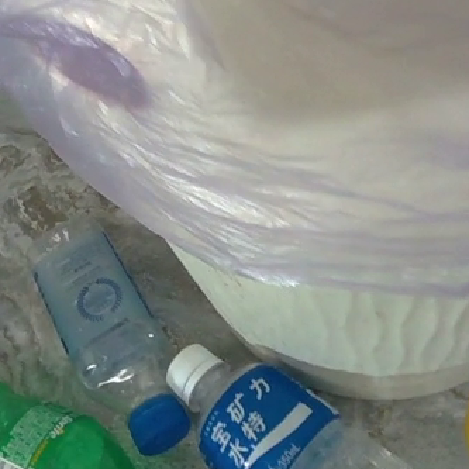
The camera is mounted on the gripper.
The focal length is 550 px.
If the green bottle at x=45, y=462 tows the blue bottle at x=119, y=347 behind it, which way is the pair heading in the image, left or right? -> left
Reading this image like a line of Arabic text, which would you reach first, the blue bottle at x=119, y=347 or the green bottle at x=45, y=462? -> the blue bottle
